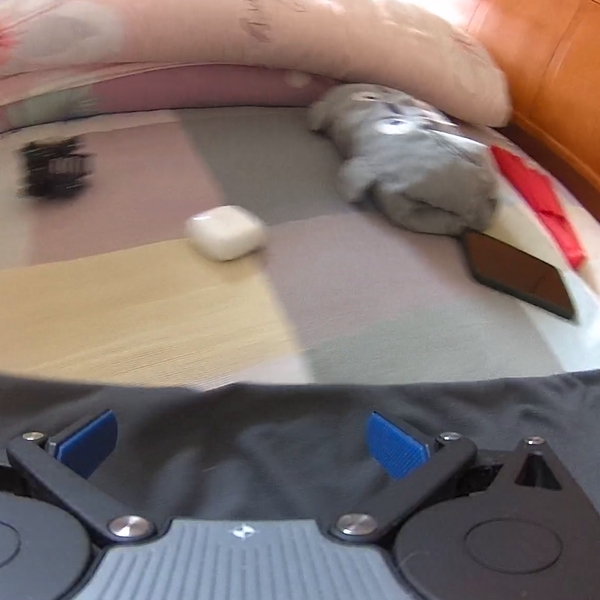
If the photo were rotated a quarter turn counterclockwise, would the phone end up nearer the top or bottom? Answer: top
If a hook dragged the rolled grey cloth located at (x=409, y=158) horizontally until it reached the nearer side edge of the picture, would it move left or right? Answer: right
